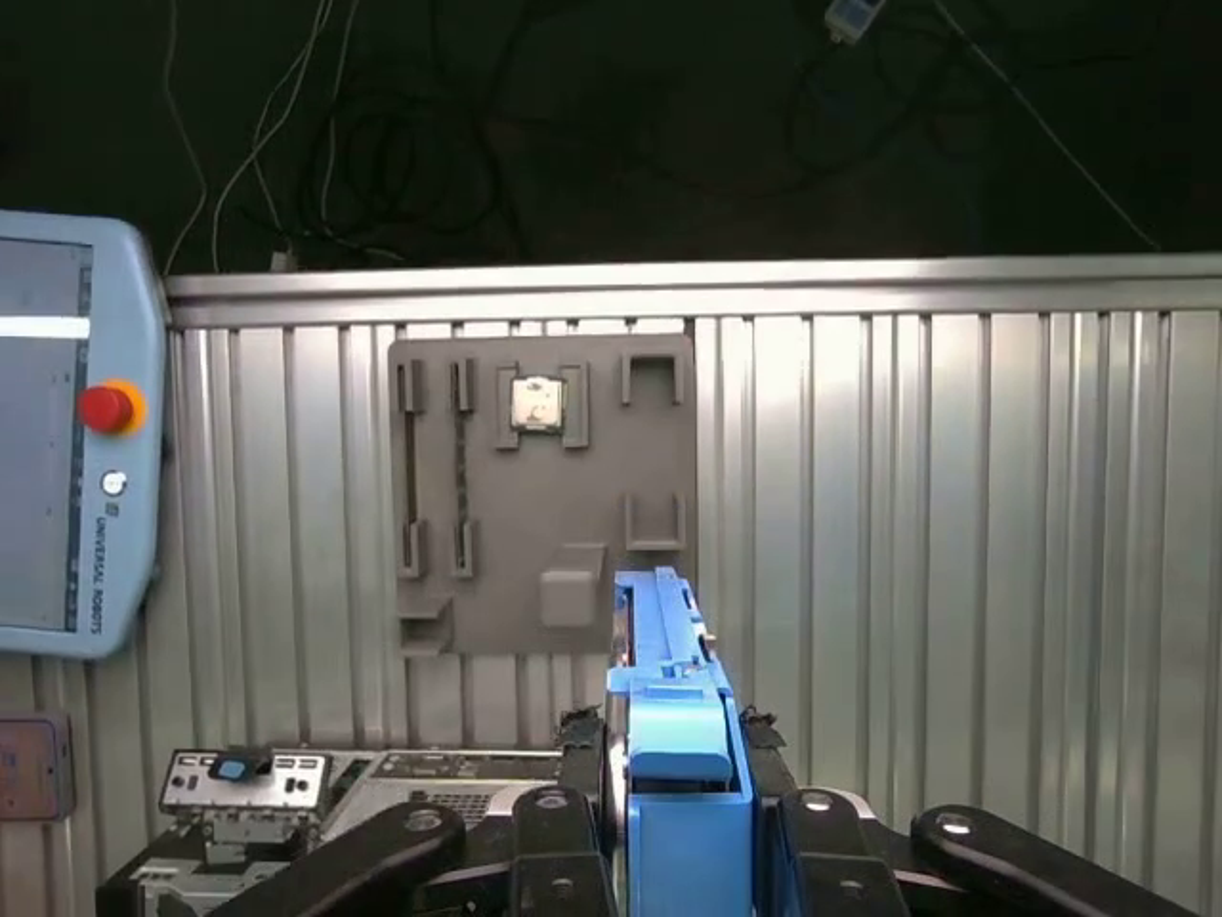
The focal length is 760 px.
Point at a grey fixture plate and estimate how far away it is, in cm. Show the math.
Pixel: (543, 495)
Opposite edges: (540, 338), (548, 653)
Apparent size = √((548 - 540)² + (653 - 338)²) = 315 px
Real size ≈ 21.6 cm
Distance from the camera = focal length · real size / apparent size = 760 · 21.6 / 315 = 52.1 cm
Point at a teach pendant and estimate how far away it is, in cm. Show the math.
Pixel: (69, 440)
Opposite edges: (83, 216), (83, 660)
Apparent size = 660 - 216 = 444 px
Real size ≈ 29.4 cm
Distance from the camera = focal length · real size / apparent size = 760 · 29.4 / 444 = 50.3 cm
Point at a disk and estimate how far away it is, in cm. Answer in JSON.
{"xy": [659, 667], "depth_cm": 16.0}
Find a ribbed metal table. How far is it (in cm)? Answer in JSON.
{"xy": [957, 535], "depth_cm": 51.4}
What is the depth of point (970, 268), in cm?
50.1
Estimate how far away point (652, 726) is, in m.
0.13
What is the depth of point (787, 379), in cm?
51.1
